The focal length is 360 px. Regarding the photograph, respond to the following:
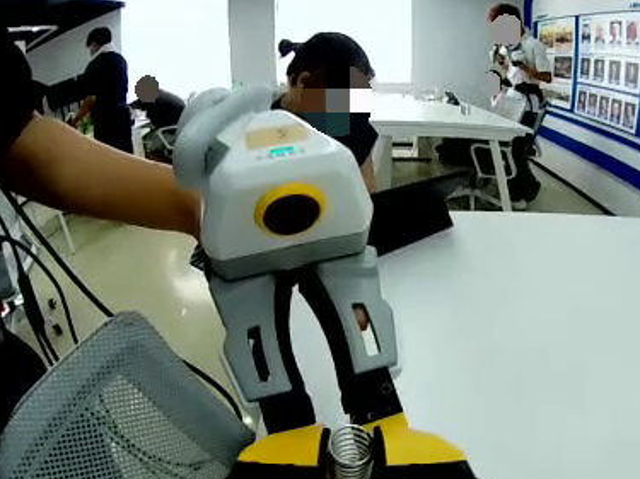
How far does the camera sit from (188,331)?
65.44 inches

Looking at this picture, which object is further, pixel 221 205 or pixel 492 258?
pixel 492 258

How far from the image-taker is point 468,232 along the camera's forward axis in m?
0.638

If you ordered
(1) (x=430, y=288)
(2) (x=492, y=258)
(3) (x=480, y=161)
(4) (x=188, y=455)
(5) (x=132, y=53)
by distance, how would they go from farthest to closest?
(5) (x=132, y=53) > (3) (x=480, y=161) > (2) (x=492, y=258) > (1) (x=430, y=288) > (4) (x=188, y=455)

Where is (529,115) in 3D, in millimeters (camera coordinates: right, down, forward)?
(1486, -927, 2172)

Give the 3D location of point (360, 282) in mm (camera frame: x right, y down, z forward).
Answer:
(20, 21, 172)

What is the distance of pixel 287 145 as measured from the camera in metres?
0.135

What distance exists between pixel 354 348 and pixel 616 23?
137.41 inches

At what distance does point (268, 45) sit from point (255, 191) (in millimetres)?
4745

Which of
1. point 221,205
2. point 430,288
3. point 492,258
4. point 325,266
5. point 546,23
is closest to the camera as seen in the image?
point 221,205

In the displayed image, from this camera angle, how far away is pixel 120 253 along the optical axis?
249.1 cm

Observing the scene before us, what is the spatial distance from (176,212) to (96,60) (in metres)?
2.868

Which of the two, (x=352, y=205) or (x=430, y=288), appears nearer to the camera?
(x=352, y=205)

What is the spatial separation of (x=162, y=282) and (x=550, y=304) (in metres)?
2.108

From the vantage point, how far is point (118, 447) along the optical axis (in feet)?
0.651

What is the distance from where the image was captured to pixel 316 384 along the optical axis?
0.351 meters

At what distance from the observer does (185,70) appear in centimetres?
433.8

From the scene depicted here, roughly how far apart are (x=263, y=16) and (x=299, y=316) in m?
4.651

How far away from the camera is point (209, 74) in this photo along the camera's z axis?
433.7 cm

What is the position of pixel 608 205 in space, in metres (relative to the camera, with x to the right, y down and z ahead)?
(2.518, -0.344, 2.422)

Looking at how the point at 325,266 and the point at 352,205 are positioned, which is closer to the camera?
the point at 352,205

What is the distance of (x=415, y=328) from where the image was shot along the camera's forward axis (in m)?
0.417

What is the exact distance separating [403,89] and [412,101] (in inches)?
49.58
